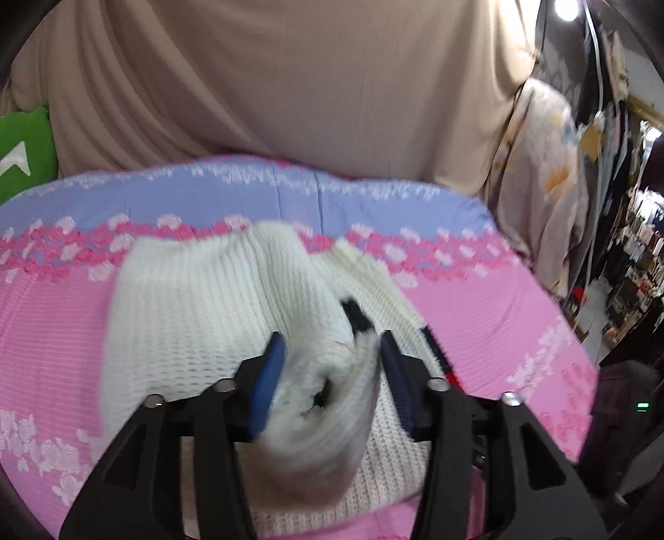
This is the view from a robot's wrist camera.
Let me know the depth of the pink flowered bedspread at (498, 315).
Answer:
32.4 centimeters, roughly.
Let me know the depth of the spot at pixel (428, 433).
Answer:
6.2 centimeters, roughly.
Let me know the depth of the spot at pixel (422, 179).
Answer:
63.9 centimeters, roughly.
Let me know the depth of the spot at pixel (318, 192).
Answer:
44.6 centimeters, roughly.
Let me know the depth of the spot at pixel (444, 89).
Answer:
45.9 centimeters, roughly.
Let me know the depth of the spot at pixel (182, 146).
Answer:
45.4 centimeters, roughly.
